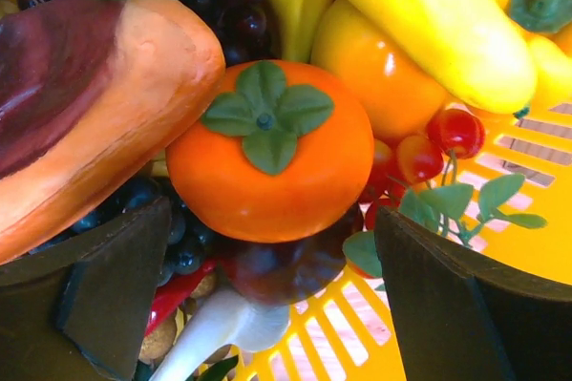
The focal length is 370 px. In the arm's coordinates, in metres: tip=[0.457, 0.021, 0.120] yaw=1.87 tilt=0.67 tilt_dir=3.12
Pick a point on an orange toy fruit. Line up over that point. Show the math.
Orange toy fruit: at (273, 163)
Going straight down, the gripper lands at: (270, 209)
Gap right in the image ≈ -0.001 m
Gap up in the image ≈ 0.020 m
Image right, in the arm's axes = (cos(yaw), sin(yaw)) = (cos(1.87), sin(1.87)) = (-0.295, 0.956)
Image up, in the arm's axes = (-sin(yaw), cos(yaw)) = (-0.956, -0.295)
Move = gap right × image right + gap up × image up = -0.001 × (-0.295, 0.956) + 0.020 × (-0.956, -0.295) = (-0.019, -0.007) m
New position = tip + move = (0.457, 0.021) + (-0.019, -0.007) = (0.438, 0.014) m
Distance to move = √((-0.019)² + (-0.007)²) = 0.02025 m
Lined up to begin with (within 0.02 m)? 0.02025 ≥ 0.02, so no
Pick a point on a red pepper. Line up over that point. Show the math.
Red pepper: at (169, 295)
Going straight down, the gripper lands at: (270, 209)
Gap right in the image ≈ -0.043 m
Gap up in the image ≈ -0.054 m
Image right, in the arm's axes = (cos(yaw), sin(yaw)) = (cos(1.87), sin(1.87)) = (-0.295, 0.956)
Image up, in the arm's axes = (-sin(yaw), cos(yaw)) = (-0.956, -0.295)
Move = gap right × image right + gap up × image up = -0.043 × (-0.295, 0.956) + (-0.054) × (-0.956, -0.295) = (0.064, -0.025) m
New position = tip + move = (0.457, 0.021) + (0.064, -0.025) = (0.521, -0.004) m
Distance to move = √(0.064² + (-0.025)²) = 0.069 m
Lined up to begin with (within 0.02 m)? 0.069 ≥ 0.02, so no
